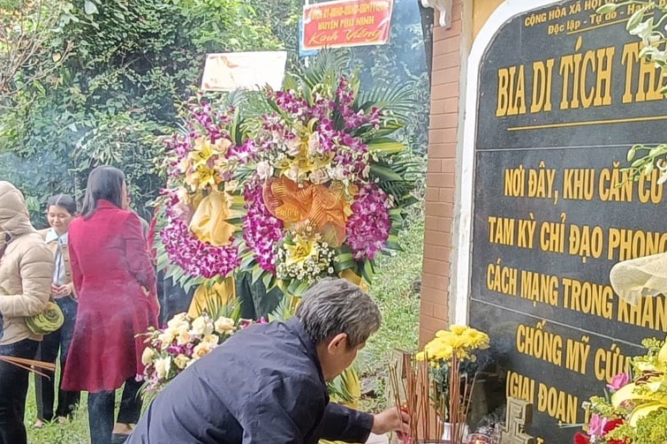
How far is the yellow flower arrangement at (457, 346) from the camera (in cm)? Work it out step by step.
Endpoints: (415, 354), (490, 341)
Physical size ≈ 27.6 cm
Size in the image = sqrt((490 - 415)^2 + (354 - 341)^2) = 76 px
Focal length ≈ 660 px
Distance from the camera = focal length * physical size / size in the image = 660 * 27.6 / 76 = 239.7 cm
